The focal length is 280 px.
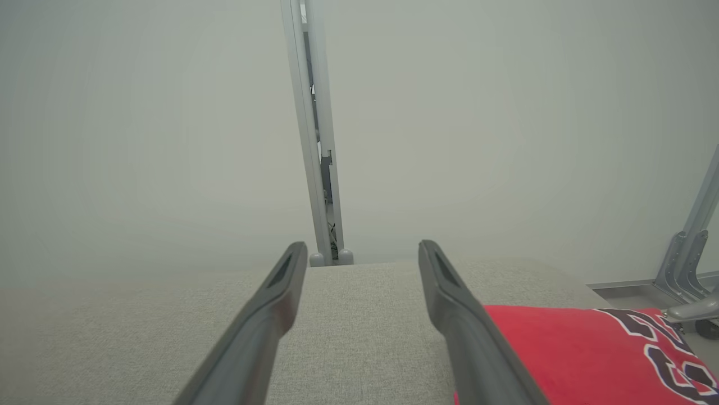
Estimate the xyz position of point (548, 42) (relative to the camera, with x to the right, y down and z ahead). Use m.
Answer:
(0.405, -0.381, 0.571)

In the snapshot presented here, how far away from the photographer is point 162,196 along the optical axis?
0.69 metres

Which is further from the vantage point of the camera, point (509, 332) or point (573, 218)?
point (573, 218)

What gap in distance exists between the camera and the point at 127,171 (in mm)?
661

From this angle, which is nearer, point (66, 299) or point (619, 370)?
point (619, 370)

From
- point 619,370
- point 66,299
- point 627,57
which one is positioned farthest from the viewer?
point 627,57

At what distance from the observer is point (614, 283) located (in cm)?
79.6

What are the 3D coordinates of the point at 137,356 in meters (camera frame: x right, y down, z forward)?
(-0.227, 0.139, 0.281)

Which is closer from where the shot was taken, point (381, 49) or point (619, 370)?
point (619, 370)

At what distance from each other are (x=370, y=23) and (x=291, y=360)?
0.62 meters

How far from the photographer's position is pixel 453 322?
0.08 metres

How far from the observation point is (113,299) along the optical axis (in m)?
0.39

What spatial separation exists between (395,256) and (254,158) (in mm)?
437

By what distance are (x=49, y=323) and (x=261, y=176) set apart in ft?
1.46

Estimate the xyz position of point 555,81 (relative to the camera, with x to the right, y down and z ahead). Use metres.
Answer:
(0.439, -0.311, 0.600)

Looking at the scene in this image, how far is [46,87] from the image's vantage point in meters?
0.59

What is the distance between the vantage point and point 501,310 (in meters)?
0.23

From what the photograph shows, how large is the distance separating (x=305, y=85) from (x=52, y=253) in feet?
2.70

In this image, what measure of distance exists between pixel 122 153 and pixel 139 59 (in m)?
0.22

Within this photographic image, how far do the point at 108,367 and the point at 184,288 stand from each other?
14.3 cm

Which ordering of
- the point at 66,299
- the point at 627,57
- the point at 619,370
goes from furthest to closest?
the point at 627,57, the point at 66,299, the point at 619,370

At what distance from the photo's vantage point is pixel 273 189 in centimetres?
68.7

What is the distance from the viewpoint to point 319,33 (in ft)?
1.89
